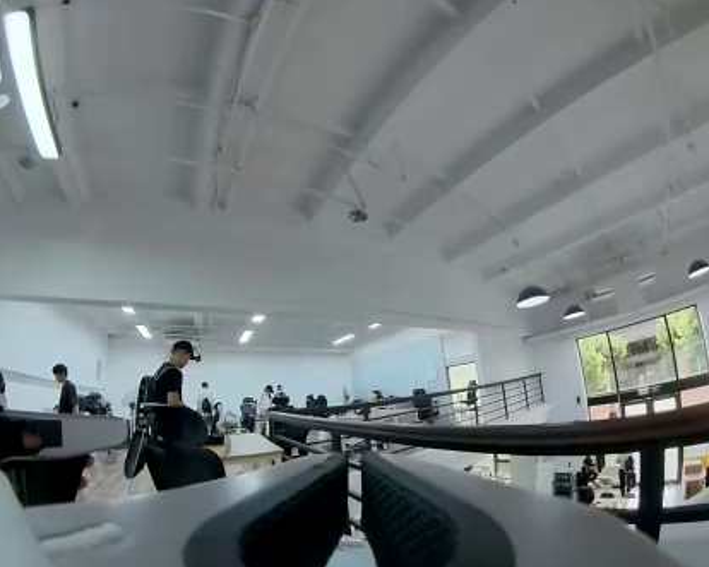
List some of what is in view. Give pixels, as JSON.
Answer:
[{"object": "railing", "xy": [629, 427]}]

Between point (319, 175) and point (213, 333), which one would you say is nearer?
point (319, 175)

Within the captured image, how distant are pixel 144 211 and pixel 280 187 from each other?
1719 millimetres

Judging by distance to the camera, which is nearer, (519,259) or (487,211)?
(487,211)

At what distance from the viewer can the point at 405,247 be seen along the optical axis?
4844 mm

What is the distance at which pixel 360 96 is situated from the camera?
234.9cm

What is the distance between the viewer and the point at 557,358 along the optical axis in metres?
6.190

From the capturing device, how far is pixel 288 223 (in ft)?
12.118

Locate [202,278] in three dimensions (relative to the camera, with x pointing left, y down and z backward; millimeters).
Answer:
(1776, -101, -2810)

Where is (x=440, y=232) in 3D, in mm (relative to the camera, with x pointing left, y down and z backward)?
(-1586, -972, -4678)

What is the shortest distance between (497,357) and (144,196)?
24.694 ft

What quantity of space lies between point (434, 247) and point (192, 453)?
203.00 inches

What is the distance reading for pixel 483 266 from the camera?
5650 mm

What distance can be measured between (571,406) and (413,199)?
7336 millimetres

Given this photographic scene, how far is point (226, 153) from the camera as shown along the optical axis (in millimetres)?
2394

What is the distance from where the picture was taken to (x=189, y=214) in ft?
9.687

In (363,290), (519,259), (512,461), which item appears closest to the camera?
(363,290)

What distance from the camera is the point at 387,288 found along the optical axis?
428.1cm
